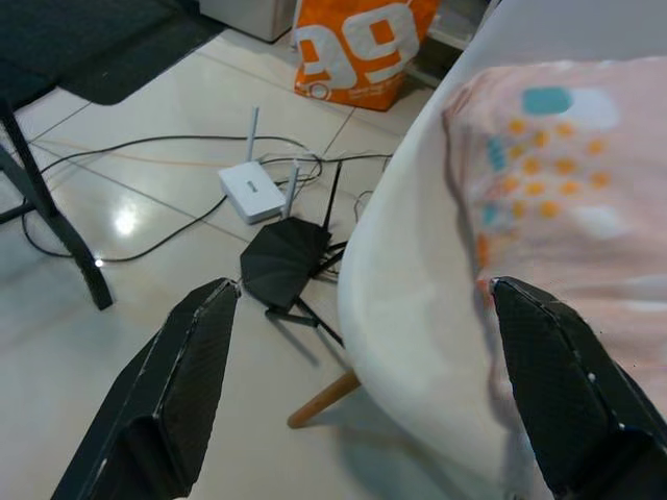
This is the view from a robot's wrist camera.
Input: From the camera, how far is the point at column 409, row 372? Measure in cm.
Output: 37.8 centimetres
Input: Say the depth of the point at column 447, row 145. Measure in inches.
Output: 19.9 inches
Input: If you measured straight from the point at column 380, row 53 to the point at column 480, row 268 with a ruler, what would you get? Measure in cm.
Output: 88.5 centimetres
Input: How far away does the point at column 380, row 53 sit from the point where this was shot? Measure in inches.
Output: 44.6 inches
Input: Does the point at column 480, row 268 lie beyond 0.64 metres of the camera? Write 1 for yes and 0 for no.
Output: 0
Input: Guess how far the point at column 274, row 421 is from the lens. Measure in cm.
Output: 70.1 centimetres
